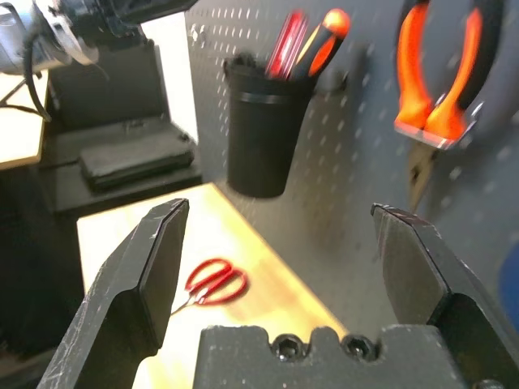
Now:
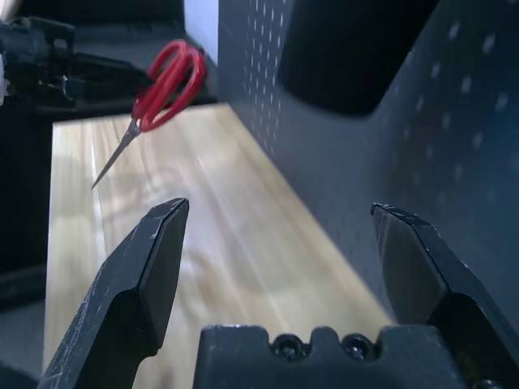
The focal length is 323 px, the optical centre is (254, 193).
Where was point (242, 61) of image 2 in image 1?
[218, 154]
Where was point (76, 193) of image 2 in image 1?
hidden
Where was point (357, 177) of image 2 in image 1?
[303, 230]
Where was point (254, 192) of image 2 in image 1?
[237, 250]
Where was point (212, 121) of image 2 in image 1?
[200, 199]
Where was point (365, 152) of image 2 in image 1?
[303, 213]
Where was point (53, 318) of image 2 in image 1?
hidden
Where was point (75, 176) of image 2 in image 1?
[101, 256]
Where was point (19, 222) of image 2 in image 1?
[40, 307]
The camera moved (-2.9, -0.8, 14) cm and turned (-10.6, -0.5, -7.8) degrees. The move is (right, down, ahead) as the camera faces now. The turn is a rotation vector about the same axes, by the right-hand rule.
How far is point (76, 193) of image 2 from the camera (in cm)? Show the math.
In image 1: hidden, so can't triangulate
Estimated depth ≈ 38.7 cm
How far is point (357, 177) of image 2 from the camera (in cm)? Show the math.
In image 1: (303, 230)
Lens distortion: small
Corrected for the turn = (303, 230) rotated by (10.6, 0.5, 7.8) degrees = (304, 177)
Parallax in x = 304 − 357 = -53 px
Pixels from centre = 304 − 254 = 50 px
Depth = (focal length × move right − pixels from centre × move ahead) ÷ parallax = (323 × (-2.9) − 50 × 14) ÷ (-53) = (-936.7 − 700) ÷ (-53) = -1636.7 ÷ (-53) = 30.9 cm
